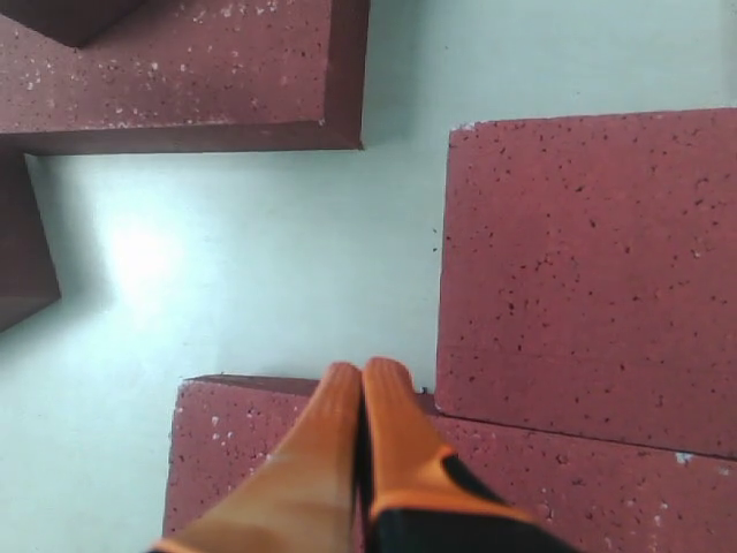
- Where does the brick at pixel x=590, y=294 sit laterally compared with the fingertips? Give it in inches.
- 3.3 in to the right
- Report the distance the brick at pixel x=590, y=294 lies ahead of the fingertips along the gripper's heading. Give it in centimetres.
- about 8.7 cm
